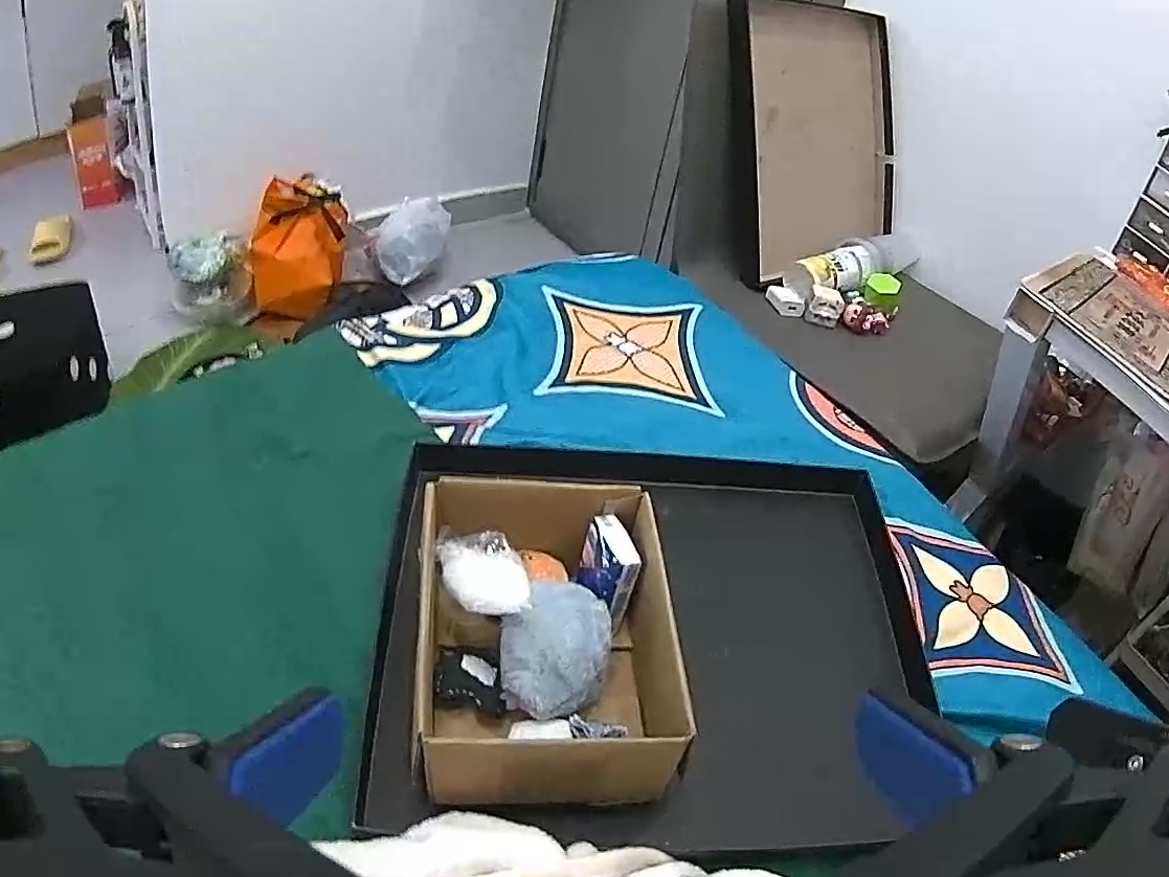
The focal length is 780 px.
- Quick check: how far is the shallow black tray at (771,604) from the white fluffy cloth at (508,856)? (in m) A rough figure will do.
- It's about 0.32 meters.
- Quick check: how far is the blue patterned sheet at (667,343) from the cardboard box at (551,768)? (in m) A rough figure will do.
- It's about 0.54 meters.
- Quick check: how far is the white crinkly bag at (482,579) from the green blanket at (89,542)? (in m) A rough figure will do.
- It's about 0.36 meters.
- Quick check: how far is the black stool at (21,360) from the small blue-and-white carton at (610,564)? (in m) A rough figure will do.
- It's about 1.09 meters.
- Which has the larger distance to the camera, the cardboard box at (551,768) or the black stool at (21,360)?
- The black stool is further away.
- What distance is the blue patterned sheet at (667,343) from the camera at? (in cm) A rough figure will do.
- Looks like 84 centimeters.
